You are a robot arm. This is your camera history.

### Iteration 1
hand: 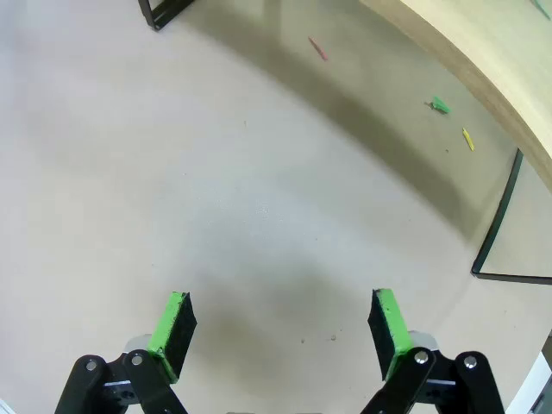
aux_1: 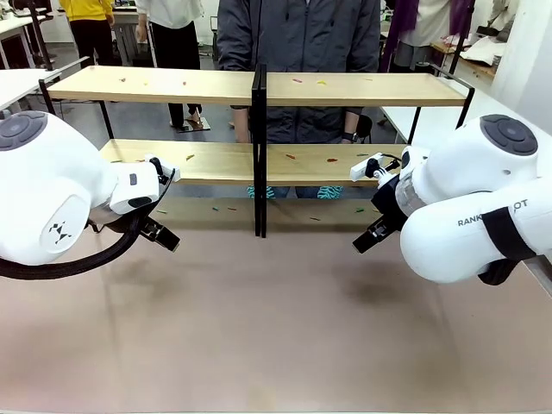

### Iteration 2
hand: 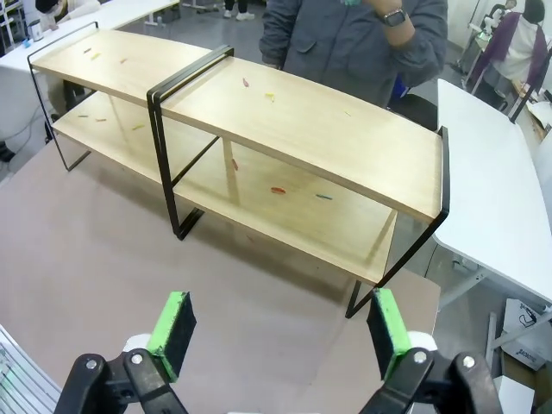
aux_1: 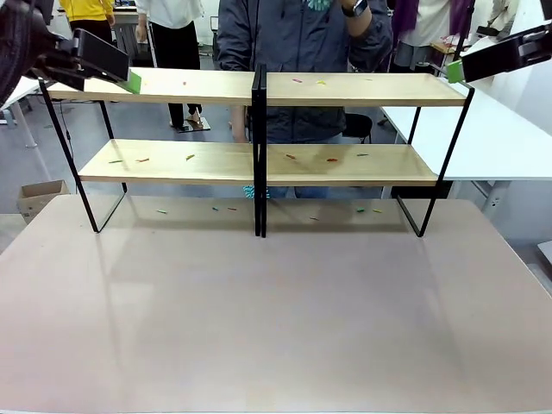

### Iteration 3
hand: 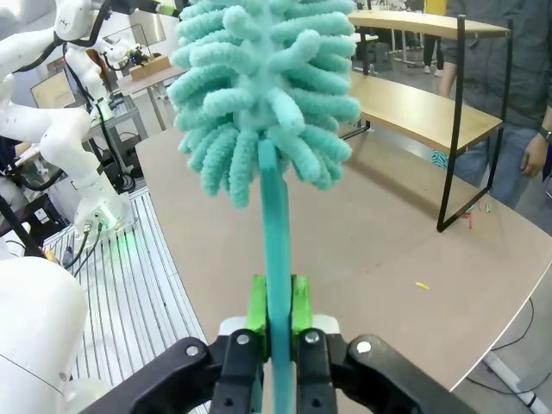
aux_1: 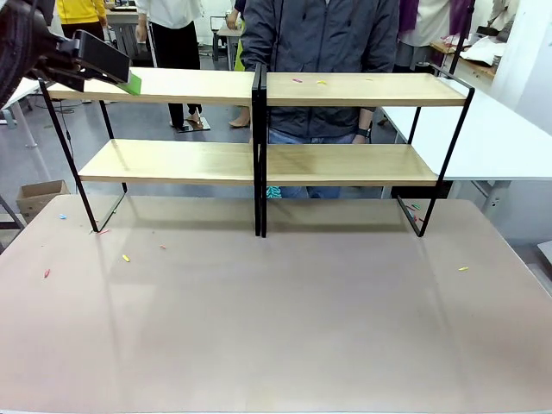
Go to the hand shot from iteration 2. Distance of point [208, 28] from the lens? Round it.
340 cm

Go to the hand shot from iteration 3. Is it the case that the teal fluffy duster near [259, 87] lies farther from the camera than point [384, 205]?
no

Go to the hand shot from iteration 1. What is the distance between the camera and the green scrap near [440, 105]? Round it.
28 cm

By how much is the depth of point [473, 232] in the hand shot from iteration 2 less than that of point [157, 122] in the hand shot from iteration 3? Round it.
237 cm

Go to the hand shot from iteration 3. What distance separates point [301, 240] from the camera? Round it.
55 cm

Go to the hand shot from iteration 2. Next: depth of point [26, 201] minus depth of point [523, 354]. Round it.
-60 cm

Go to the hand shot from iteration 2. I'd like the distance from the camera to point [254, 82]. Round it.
46 cm

